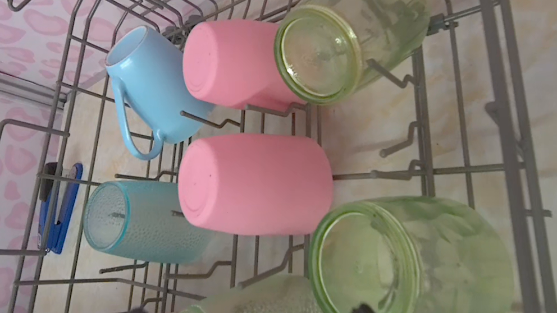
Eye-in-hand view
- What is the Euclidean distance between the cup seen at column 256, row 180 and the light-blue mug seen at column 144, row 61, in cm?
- 17.7 cm.
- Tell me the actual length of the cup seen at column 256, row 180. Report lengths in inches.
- 4.7 in.
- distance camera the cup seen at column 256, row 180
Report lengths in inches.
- 10.2 in.
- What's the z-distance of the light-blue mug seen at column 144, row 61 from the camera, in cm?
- 36.8 cm.
